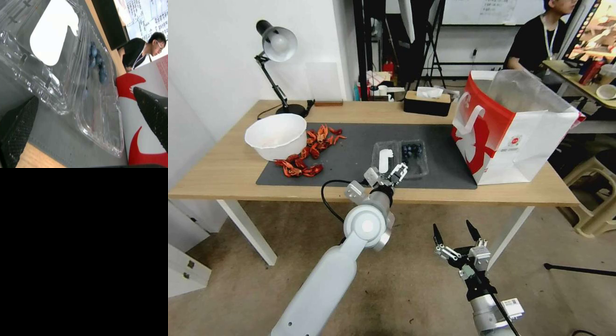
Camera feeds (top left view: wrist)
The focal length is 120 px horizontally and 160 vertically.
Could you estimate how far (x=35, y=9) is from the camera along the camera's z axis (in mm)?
152

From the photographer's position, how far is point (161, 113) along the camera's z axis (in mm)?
85

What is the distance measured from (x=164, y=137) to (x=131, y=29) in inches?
120.09

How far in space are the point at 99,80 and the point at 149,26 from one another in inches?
115.25

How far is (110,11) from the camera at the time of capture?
50.8cm

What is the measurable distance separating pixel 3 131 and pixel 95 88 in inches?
7.83

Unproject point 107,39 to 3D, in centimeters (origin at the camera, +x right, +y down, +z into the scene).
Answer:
(11.0, -16.1, 56.5)

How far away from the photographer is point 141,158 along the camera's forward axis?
0.300 metres

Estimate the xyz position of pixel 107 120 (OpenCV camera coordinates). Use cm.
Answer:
(5.1, 6.1, 25.8)

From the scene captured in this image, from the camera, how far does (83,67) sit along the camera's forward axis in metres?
0.228

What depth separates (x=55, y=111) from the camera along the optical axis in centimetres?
13.3

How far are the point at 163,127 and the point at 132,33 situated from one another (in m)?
3.078

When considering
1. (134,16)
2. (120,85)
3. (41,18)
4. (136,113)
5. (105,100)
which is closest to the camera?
(41,18)

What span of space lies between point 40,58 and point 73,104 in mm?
67

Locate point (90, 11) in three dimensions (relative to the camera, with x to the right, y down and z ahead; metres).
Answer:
(0.025, -0.201, 0.433)

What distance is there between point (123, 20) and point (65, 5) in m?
0.393

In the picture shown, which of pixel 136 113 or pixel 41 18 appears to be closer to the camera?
pixel 41 18

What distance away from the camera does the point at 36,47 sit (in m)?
0.135

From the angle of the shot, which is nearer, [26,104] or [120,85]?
[26,104]

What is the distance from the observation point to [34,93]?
0.115 metres

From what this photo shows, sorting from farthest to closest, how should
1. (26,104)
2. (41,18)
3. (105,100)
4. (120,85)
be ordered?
(120,85), (105,100), (41,18), (26,104)

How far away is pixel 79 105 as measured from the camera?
18.0 cm

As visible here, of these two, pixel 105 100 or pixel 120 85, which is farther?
pixel 120 85
